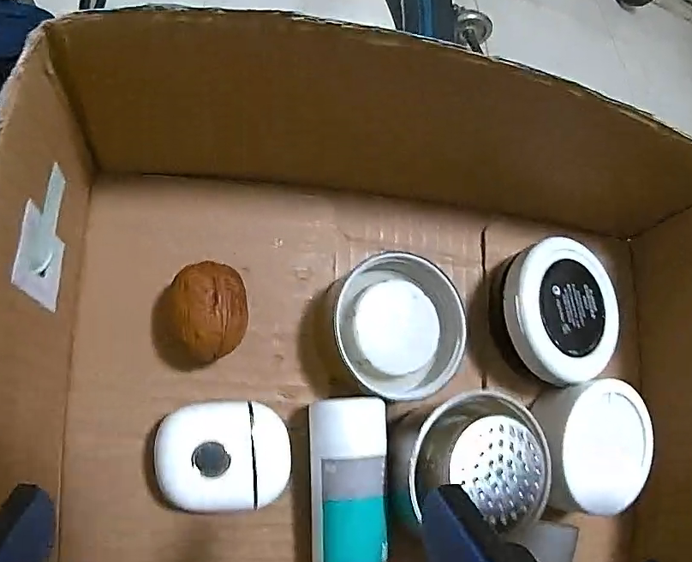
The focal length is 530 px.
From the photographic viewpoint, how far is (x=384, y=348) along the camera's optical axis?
0.717 ft

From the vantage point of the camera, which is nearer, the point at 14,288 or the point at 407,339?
the point at 14,288

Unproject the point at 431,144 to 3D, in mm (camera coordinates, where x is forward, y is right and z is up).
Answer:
(219, 38, 58)

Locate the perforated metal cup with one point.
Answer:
[483,465]

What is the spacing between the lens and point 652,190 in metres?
0.24

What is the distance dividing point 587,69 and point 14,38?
1.52 metres

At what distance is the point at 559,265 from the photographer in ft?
0.80

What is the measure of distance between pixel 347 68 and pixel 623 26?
6.494 feet

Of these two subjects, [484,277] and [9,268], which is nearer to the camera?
[9,268]

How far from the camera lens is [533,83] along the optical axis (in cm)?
18.1

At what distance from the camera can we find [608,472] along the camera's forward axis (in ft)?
0.71

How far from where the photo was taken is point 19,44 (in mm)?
509

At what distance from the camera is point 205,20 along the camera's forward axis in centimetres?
14.7

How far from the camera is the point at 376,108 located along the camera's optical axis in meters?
0.20

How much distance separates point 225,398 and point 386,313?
0.08 metres

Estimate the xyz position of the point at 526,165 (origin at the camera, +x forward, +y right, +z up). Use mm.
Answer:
(233, 85, 54)

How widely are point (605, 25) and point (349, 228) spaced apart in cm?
184.5

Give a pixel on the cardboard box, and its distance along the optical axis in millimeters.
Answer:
(318, 120), 202 millimeters

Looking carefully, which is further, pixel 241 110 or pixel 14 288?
pixel 241 110

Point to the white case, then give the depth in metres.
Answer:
(218, 469), 0.186 metres
